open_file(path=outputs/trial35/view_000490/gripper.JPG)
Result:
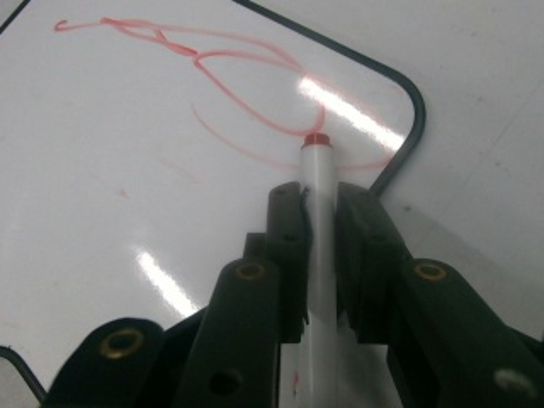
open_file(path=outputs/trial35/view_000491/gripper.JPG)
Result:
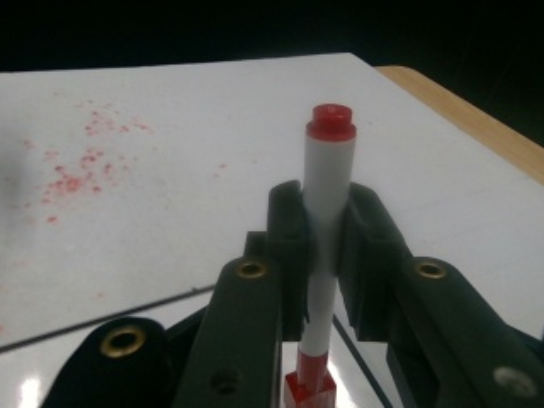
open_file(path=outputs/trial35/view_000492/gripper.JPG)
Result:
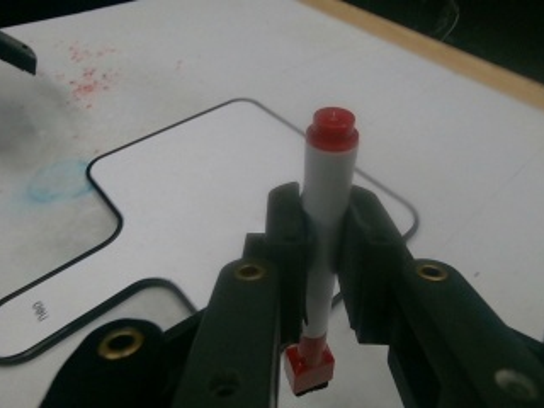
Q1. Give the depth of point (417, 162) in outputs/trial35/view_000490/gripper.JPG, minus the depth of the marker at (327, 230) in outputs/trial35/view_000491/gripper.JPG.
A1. 26 mm.

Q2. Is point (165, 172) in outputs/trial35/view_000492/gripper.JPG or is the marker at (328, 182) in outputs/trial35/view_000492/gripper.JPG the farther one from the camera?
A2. Point (165, 172) in outputs/trial35/view_000492/gripper.JPG.

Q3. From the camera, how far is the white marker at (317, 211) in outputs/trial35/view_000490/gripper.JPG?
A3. 97 mm.

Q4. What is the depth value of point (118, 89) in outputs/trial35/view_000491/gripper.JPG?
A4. 342 mm.

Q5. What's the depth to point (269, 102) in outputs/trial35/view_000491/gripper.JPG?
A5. 346 mm.

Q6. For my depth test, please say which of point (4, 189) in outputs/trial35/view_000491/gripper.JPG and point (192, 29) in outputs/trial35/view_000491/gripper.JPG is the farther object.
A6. Point (192, 29) in outputs/trial35/view_000491/gripper.JPG.

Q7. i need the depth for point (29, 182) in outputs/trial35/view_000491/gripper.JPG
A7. 238 mm.

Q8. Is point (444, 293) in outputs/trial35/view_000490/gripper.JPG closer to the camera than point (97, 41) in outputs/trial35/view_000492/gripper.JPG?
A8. Yes.

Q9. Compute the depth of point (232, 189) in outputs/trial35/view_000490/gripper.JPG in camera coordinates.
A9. 130 mm.

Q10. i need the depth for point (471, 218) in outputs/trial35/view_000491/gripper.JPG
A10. 243 mm.

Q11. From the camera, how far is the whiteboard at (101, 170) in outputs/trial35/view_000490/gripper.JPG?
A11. 150 mm.

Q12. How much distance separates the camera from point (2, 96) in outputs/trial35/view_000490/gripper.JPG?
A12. 180 mm.

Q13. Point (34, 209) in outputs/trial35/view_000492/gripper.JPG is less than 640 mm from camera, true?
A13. Yes.

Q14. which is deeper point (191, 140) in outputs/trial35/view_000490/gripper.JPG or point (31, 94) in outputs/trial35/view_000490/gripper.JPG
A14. Point (31, 94) in outputs/trial35/view_000490/gripper.JPG.

